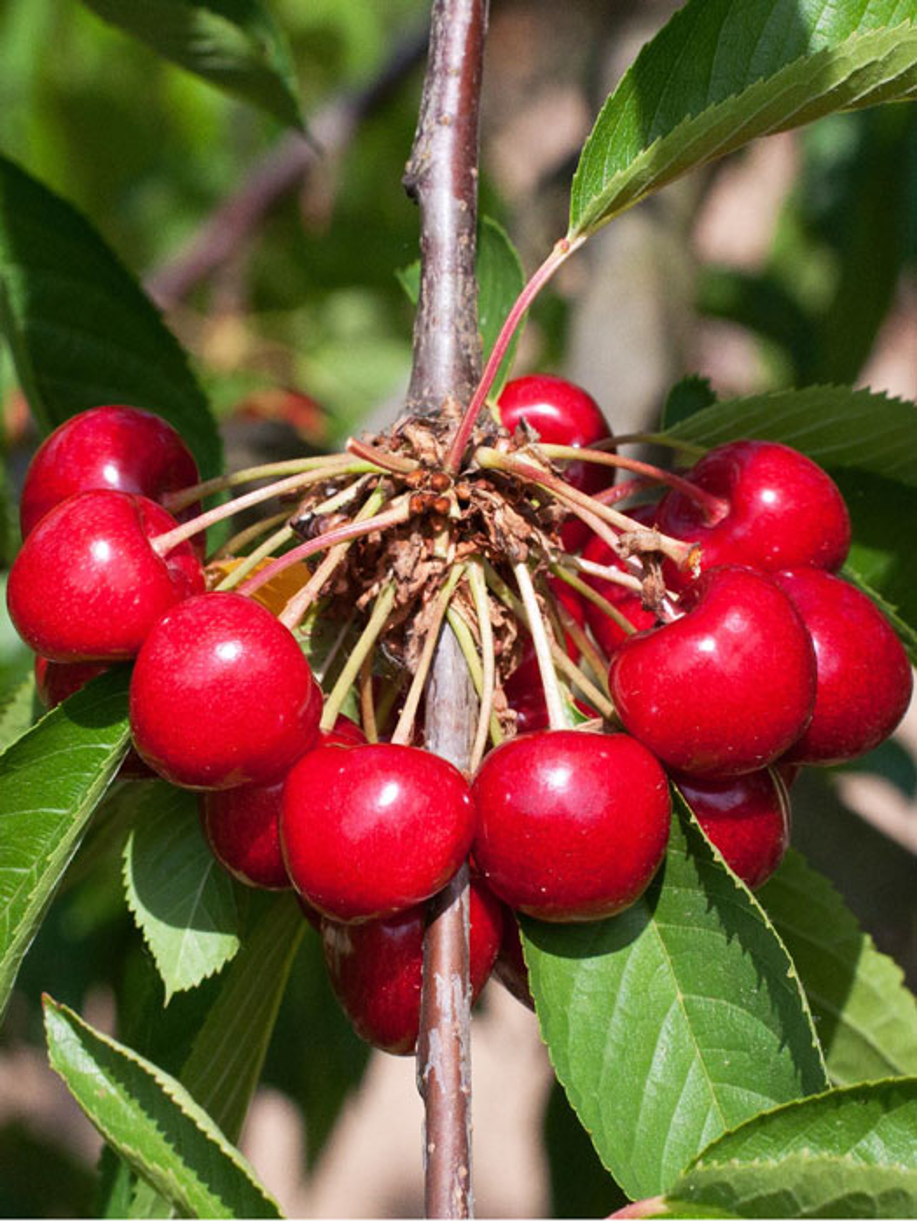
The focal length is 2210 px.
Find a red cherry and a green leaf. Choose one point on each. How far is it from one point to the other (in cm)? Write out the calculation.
Red cherry: pixel (718, 676), depth ≈ 25.5 cm
Green leaf: pixel (673, 1016), depth ≈ 26.4 cm
Offset across the image ≈ 4.1 cm
Depth offset = 26.4 − 25.5 = 0.9 cm
Distance = √(offset across the image² + depth offset²) = √(4.1² + 0.9²) = 4.2 cm
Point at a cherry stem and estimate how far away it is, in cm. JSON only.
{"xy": [503, 346], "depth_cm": 27.0}
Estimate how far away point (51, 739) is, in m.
0.268
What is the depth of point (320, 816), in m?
0.254
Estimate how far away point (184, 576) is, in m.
0.270
